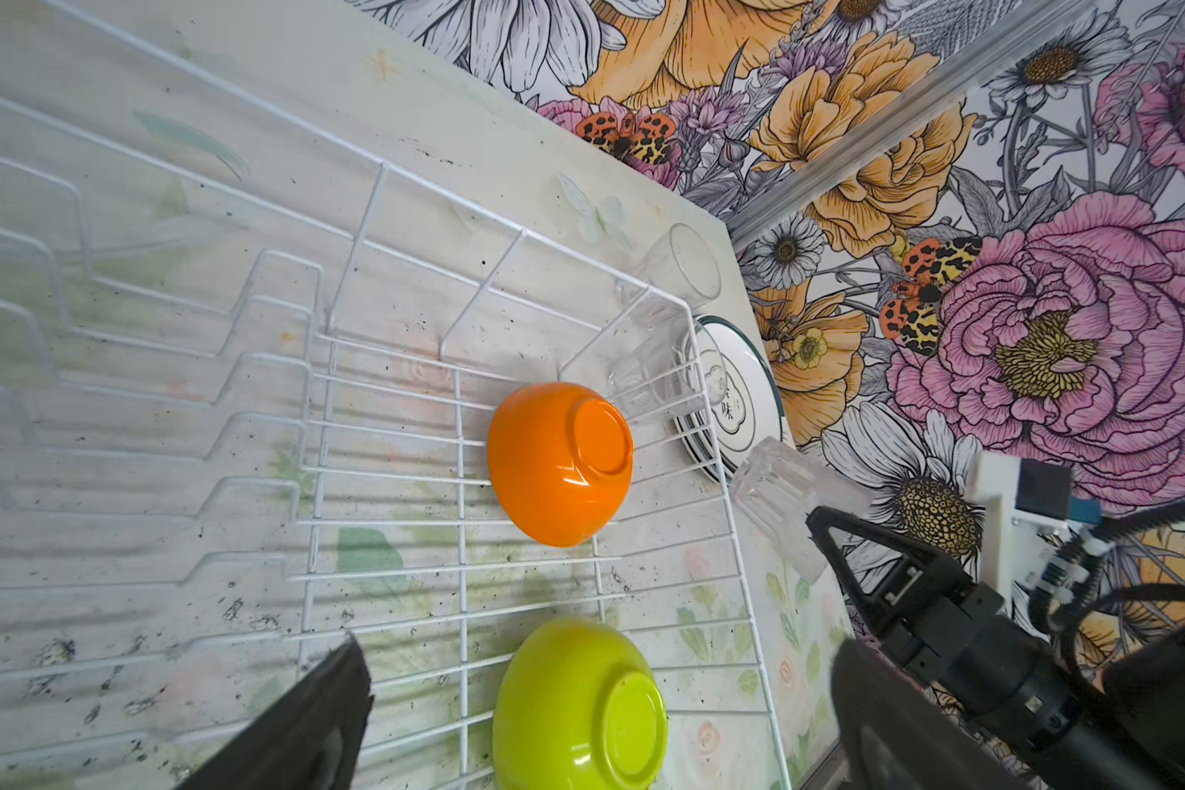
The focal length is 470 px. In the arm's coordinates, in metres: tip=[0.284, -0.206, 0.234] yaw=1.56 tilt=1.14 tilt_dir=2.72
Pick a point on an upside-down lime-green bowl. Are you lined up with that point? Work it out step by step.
Upside-down lime-green bowl: at (580, 726)
Where the gripper would land if it went straight down: (307, 689)
Offset right in the picture ≈ 0.119 m
Offset up in the picture ≈ -0.018 m
Picture right, in the arm's axes = (cos(yaw), sin(yaw)) = (cos(1.56), sin(1.56)) = (0.011, 1.000)
Picture up, in the arm's axes = (-sin(yaw), cos(yaw)) = (-1.000, 0.011)
Move = offset right × picture right + offset up × picture up = 0.119 × (0.011, 1.000) + (-0.018) × (-1.000, 0.011) = (0.019, 0.119) m
Target = tip + move = (0.284, -0.206) + (0.019, 0.119) = (0.303, -0.087) m
Distance to move = √(0.019² + 0.119²) = 0.121 m
Lined up (within 0.02 m)? 0.121 ≥ 0.02, so no
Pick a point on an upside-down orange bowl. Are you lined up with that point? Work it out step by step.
Upside-down orange bowl: at (559, 463)
Where the gripper would land if it went straight down: (307, 689)
Offset right in the picture ≈ 0.097 m
Offset up in the picture ≈ 0.117 m
Picture right, in the arm's axes = (cos(yaw), sin(yaw)) = (cos(1.56), sin(1.56)) = (0.011, 1.000)
Picture up, in the arm's axes = (-sin(yaw), cos(yaw)) = (-1.000, 0.011)
Move = offset right × picture right + offset up × picture up = 0.097 × (0.011, 1.000) + 0.117 × (-1.000, 0.011) = (-0.116, 0.098) m
Target = tip + move = (0.284, -0.206) + (-0.116, 0.098) = (0.168, -0.108) m
Distance to move = √((-0.116)² + 0.098²) = 0.152 m
Lined up (within 0.02 m)? 0.152 ≥ 0.02, so no
